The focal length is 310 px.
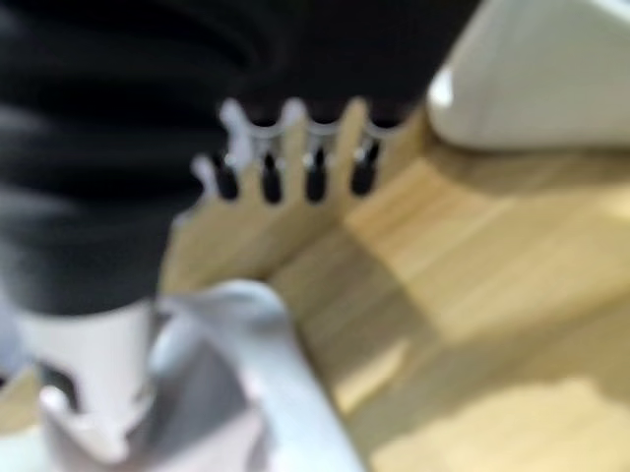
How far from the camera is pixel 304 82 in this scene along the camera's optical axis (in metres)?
0.070

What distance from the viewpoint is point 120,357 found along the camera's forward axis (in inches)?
3.69

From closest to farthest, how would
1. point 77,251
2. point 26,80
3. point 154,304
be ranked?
1. point 26,80
2. point 77,251
3. point 154,304

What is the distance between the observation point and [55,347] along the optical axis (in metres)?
0.083

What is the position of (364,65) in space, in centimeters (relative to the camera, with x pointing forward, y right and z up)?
(6.8, 1.4, 4.1)

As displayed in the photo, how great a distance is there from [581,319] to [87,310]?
6.59 inches

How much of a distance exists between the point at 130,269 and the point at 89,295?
12 millimetres

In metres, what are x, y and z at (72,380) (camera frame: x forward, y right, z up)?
(0.091, -0.067, -0.038)

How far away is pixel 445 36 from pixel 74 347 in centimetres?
11.8

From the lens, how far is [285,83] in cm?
7.0

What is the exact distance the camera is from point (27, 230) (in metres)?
0.061

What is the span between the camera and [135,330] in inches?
3.63

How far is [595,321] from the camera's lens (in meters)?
0.117

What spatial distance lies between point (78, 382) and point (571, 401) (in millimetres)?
165

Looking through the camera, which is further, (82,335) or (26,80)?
(82,335)

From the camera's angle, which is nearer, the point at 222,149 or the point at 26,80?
the point at 26,80

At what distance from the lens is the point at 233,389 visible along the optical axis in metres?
0.124

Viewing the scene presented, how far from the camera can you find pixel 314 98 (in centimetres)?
7.5

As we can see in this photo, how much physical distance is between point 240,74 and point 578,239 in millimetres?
148

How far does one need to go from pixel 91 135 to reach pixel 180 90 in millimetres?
17

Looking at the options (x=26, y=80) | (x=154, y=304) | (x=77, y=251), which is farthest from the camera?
(x=154, y=304)

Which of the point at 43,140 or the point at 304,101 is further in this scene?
the point at 304,101

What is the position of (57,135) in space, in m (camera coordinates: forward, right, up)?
(0.052, -0.041, 0.019)
